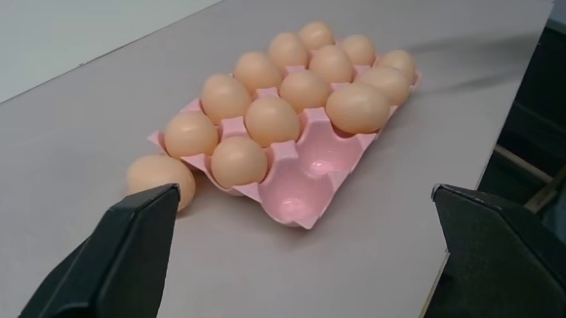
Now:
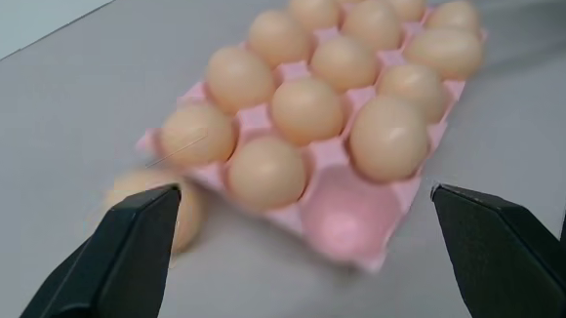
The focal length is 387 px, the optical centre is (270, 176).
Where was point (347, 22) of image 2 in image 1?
[312, 62]
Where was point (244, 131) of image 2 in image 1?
[224, 133]
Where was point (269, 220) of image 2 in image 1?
[241, 201]
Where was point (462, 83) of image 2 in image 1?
[394, 106]
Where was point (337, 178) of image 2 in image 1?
[290, 168]
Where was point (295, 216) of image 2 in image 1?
[255, 190]
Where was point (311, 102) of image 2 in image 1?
[274, 114]
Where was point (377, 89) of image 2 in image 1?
[326, 109]
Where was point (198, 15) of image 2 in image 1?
[200, 54]
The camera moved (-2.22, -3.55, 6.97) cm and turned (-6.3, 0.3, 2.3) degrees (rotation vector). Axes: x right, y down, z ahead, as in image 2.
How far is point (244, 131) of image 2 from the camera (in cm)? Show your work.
Same point in image 1: (224, 133)
Lens distortion: small
Corrected for the turn = (224, 133) rotated by (6.3, -0.3, -2.3) degrees = (218, 91)
Disparity in y = 91 − 131 = -40 px
Pixels from centre = 91 − 176 = -85 px
Depth = (focal length × move down − pixels from centre × move ahead) / disparity = (387 × (-3.55) − (-85) × 6.97) / (-40) = (-1373.85 − (-592.45)) / (-40) = -781.4 / (-40) = 19.5 cm
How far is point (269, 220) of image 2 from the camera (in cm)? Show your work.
Same point in image 1: (241, 201)
Lens distortion: small
Corrected for the turn = (241, 201) rotated by (6.3, -0.3, -2.3) degrees = (239, 160)
Disparity in y = 160 − 220 = -60 px
Pixels from centre = 160 − 176 = -16 px
Depth = (focal length × move down − pixels from centre × move ahead) / disparity = (387 × (-3.55) − (-16) × 6.97) / (-60) = (-1373.85 − (-111.52)) / (-60) = -1262.33 / (-60) = 21.0 cm
